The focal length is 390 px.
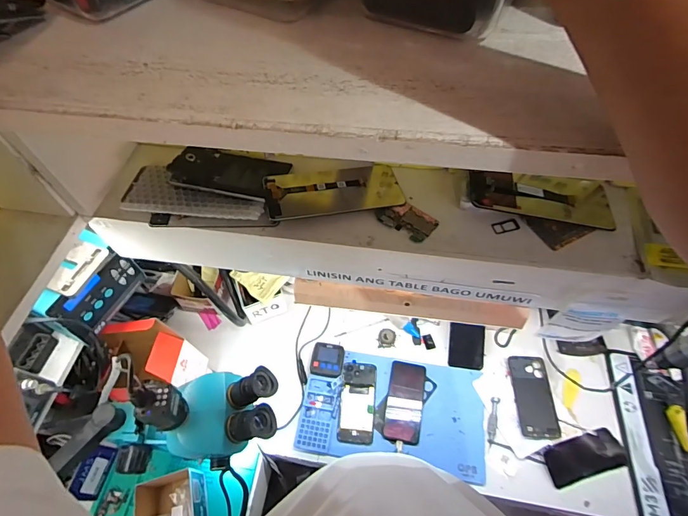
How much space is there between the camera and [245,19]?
0.279 m

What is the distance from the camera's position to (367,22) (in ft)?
0.883

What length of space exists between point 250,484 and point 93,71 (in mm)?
781

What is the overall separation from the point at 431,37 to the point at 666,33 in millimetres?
156

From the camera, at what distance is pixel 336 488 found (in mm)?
409

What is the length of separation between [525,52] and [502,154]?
0.296 feet

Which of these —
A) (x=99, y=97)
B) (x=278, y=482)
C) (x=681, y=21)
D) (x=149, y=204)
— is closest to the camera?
(x=681, y=21)

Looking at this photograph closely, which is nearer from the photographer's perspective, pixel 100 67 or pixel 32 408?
pixel 100 67

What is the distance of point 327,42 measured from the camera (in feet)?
0.850

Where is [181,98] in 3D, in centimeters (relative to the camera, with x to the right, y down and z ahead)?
(-9.7, -9.5, 23.0)

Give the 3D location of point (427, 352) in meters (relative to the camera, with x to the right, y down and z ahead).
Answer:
(0.196, 0.221, 0.914)

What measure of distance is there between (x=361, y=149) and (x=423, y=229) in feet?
0.814

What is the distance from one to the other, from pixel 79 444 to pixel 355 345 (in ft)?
1.813

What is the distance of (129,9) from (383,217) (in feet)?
0.979

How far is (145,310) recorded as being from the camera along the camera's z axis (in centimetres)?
93.4

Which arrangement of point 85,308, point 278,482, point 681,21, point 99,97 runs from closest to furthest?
point 681,21 → point 99,97 → point 85,308 → point 278,482

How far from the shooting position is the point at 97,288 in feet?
2.048

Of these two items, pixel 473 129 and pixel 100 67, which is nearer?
pixel 473 129

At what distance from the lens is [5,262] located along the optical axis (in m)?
0.435

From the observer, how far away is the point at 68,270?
1.899 ft

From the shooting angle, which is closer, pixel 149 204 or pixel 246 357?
pixel 149 204

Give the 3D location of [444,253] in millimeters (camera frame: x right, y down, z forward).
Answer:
(111, -5, 430)

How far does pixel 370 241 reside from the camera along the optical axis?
0.442 meters
